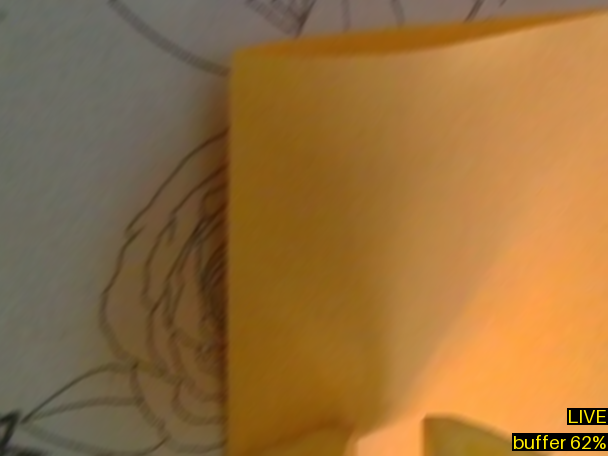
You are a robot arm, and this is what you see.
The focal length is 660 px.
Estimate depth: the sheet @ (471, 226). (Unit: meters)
0.088
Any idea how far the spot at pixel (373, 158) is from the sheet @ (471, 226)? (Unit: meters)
0.022
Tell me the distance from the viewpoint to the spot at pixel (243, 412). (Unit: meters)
0.079
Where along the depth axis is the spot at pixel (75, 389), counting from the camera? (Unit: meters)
0.066
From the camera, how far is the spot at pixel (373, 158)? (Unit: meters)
0.073
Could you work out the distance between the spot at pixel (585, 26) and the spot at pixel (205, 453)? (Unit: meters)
0.075
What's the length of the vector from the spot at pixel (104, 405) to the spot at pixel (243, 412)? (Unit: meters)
0.017
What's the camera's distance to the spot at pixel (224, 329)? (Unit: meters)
0.074
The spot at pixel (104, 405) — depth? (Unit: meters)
0.068
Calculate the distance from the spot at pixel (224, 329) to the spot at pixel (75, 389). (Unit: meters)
0.016
